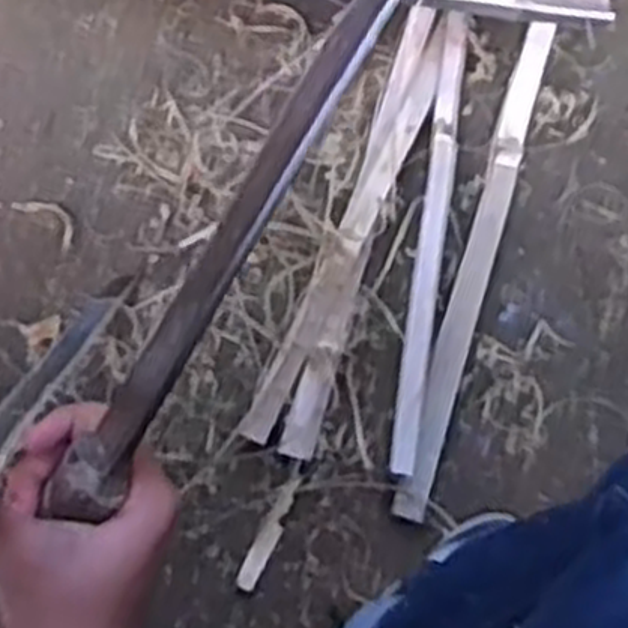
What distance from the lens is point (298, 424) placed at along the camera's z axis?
108.2 centimetres

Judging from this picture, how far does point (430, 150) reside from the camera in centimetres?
112.3

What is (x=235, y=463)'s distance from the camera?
3.589ft

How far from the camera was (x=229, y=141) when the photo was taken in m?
1.16

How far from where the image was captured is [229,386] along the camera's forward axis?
110.7 centimetres

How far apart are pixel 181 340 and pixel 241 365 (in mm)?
640

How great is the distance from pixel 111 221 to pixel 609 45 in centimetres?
53.7

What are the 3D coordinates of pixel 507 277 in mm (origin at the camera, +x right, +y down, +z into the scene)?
(187, -36, 1128)

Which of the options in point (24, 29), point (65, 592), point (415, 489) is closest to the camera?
point (65, 592)

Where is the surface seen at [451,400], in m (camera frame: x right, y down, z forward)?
(0.128, 0.078, 1.095)

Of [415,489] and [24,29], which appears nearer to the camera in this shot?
[415,489]

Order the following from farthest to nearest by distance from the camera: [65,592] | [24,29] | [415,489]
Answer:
1. [24,29]
2. [415,489]
3. [65,592]

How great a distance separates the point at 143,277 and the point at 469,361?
0.32 metres

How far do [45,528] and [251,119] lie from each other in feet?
2.44

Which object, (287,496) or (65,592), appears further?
(287,496)

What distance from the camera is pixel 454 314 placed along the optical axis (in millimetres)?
1110

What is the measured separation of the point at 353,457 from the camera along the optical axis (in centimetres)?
110.5

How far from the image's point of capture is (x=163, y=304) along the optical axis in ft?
3.72

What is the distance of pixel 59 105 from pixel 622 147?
1.888 feet

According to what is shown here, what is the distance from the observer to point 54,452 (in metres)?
0.51

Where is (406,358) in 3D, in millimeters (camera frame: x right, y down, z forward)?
(85, 39, 1077)

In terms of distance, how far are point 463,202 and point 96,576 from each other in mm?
722
